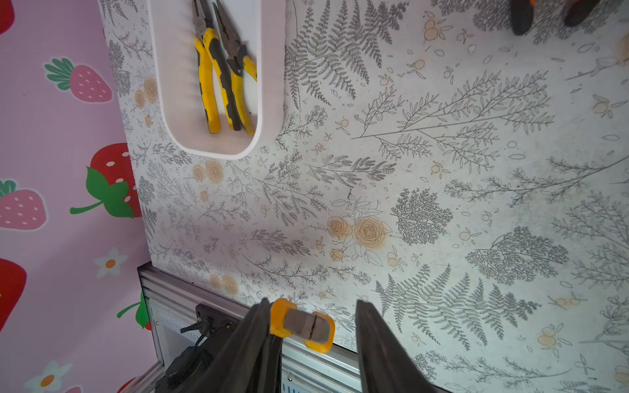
Q1. In the gripper's frame of reference, is the yellow-handled pliers near <210, 56> up or down from the jaws' axis, and how much? (in inches)
A1. The yellow-handled pliers near <210, 56> are 4 inches up.

Q2. State whether the yellow-handled pliers near <210, 56> appears left or right of the gripper.
A2. Easy: left.

Q3. How far is the white storage box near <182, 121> beyond where the jaws currently end, along the gripper axis? (in inches)
A3. 10 inches more.

Q4. Determine whether the white storage box is positioned to the right of the gripper in the frame.
A4. No.

Q5. Gripper vs the white storage box in the camera picture: move up or move down to point straight at it?
A5. It has to go up to point at the white storage box.

